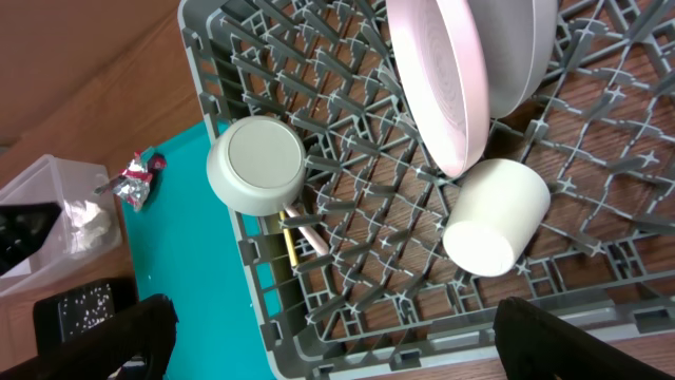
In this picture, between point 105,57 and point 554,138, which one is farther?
point 105,57

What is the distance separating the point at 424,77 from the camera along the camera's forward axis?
35.1 cm

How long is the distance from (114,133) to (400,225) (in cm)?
58.6

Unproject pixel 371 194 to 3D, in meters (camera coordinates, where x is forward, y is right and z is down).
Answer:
(0.347, 0.038, 0.007)

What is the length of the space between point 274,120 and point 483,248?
10.09 inches

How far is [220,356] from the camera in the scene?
1.719ft

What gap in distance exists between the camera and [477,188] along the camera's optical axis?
0.291 m

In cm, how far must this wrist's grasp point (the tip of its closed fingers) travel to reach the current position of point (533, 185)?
25.5

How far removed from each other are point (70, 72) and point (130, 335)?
81.0 cm

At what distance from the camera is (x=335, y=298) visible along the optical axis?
0.412m

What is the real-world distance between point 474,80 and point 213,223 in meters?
0.448

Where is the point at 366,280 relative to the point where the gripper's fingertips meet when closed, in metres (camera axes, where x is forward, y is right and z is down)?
(0.319, 0.039, 0.076)

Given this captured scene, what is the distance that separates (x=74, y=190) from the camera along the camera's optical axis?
1.914 feet

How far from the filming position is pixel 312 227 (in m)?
0.446

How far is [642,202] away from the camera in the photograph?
1.007 feet

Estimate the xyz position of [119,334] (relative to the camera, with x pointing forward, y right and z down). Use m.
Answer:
(0.071, -0.045, 0.031)

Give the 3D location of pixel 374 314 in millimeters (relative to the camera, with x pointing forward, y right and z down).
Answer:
(416, 49, 153)

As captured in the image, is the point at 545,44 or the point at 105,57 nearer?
the point at 545,44

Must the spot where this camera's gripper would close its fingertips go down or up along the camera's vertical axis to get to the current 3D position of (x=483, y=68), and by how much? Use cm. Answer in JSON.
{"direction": "up", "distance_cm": 10.6}

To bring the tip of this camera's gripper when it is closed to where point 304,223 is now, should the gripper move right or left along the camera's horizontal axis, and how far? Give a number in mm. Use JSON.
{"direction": "left", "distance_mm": 35}

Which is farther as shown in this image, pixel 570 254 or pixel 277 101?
pixel 277 101

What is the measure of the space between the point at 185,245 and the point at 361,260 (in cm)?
31.6

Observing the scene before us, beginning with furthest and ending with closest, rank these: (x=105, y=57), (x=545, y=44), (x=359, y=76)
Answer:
1. (x=105, y=57)
2. (x=359, y=76)
3. (x=545, y=44)

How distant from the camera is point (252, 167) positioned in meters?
0.368

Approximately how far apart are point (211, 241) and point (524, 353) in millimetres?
517

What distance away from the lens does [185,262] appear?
0.563m

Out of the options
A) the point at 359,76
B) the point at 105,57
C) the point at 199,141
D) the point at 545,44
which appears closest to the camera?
the point at 545,44
